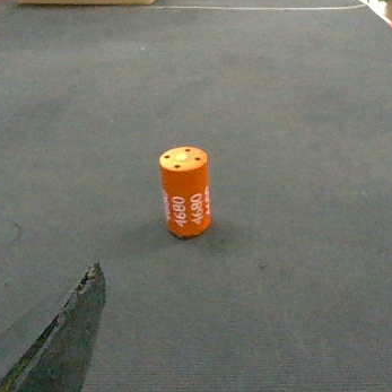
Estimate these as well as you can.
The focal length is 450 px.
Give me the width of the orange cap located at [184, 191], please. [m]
0.043
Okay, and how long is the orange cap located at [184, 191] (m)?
0.087
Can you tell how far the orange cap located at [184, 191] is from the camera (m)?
0.413
